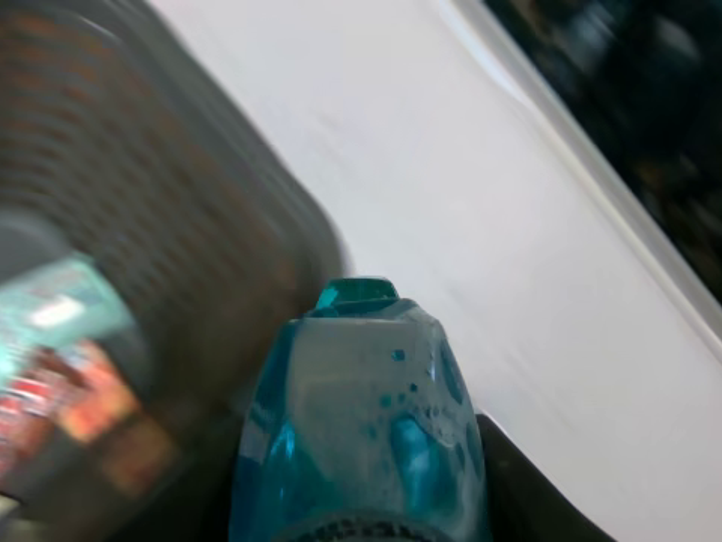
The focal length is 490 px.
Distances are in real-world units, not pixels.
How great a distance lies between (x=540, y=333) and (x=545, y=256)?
11.1 cm

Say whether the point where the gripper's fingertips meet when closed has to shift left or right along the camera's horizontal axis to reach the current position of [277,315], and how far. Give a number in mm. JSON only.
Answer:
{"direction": "left", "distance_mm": 60}

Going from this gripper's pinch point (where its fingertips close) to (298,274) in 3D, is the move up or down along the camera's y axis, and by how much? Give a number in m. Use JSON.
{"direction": "up", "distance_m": 0.031}

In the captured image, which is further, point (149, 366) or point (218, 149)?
point (149, 366)

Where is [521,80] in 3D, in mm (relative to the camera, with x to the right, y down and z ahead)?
(171, -203, 524)

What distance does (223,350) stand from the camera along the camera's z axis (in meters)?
0.431

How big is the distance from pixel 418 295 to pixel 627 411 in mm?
308

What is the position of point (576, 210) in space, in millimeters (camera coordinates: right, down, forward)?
(240, -68, 549)

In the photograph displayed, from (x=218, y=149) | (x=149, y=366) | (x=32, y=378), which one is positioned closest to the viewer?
(x=218, y=149)

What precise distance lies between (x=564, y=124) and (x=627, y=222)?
5.03 inches

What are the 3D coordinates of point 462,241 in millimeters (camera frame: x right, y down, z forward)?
(128, -37, 623)

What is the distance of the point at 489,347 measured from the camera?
2.234 feet

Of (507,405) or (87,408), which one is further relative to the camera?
(507,405)

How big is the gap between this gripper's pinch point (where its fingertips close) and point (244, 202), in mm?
292

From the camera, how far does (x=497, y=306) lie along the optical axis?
0.646m

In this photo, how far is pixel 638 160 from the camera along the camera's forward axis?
538mm

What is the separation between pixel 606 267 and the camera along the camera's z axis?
564 millimetres

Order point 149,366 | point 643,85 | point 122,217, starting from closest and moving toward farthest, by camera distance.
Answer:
point 122,217 < point 149,366 < point 643,85

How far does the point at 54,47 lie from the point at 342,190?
38.1 centimetres

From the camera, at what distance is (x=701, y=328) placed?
555 mm

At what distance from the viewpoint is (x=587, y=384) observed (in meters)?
0.646

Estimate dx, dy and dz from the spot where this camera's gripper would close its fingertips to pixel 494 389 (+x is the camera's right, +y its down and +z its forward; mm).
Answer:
(196, 137, 618)

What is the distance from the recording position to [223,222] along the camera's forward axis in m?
0.376

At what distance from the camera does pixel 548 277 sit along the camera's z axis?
0.599m

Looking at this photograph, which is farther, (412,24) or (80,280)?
(412,24)

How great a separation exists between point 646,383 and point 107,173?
0.642 m

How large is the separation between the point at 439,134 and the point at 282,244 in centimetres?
29.6
